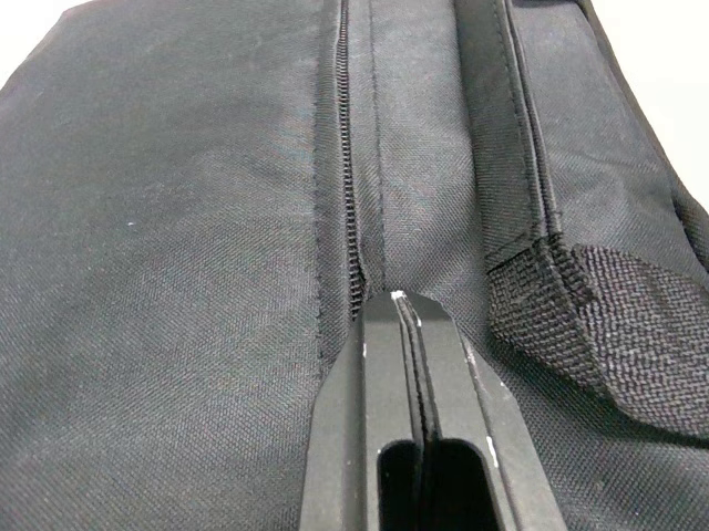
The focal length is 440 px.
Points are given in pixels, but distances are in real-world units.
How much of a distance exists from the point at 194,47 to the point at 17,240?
0.103 metres

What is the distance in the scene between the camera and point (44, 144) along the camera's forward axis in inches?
6.39

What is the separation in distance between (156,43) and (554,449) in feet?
0.698

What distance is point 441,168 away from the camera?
0.118 metres

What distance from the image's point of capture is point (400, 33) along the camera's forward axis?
0.156 meters

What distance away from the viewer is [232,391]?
0.300ft

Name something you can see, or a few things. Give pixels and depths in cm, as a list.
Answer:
- strap [588,310]: 8.4 cm

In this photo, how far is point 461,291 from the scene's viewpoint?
0.330ft

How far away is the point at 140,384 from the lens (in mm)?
95

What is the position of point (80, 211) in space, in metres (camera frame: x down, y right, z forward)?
(-0.017, -0.084, 0.133)

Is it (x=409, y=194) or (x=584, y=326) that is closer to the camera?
(x=584, y=326)

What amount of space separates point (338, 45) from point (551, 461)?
14.2 cm

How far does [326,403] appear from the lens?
0.064 meters

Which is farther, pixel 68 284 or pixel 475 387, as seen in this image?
pixel 68 284

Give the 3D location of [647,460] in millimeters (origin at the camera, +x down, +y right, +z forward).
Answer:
(34, 51, 76)

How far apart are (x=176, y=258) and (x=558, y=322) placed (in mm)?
90

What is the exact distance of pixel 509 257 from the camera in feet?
0.318

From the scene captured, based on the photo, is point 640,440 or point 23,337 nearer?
point 640,440
